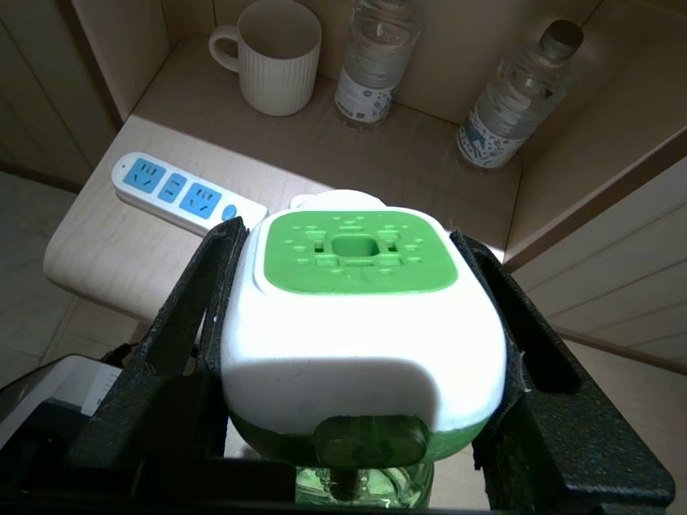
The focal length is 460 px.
[request] Give me the range from the camera to the spot at pixel 35,233. No need to be exact.
[reply] The spot at pixel 35,233 sits about 1194 millimeters away.
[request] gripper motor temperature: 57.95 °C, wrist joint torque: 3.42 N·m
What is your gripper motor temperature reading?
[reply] My gripper motor temperature is 57.95 °C.
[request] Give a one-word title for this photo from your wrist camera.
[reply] Grasping
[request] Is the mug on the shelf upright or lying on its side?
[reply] The mug is standing upright.
[request] I want to know how far the power strip at 186,197 is from the camera. No need to be exact.
[reply] Close to 472 millimeters.
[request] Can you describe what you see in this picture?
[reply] A black gripper holds a white and green object with a clear greenish lower part, above a wooden shelf with a white mug, two clear plastic bottles and a white power strip with blue sockets.
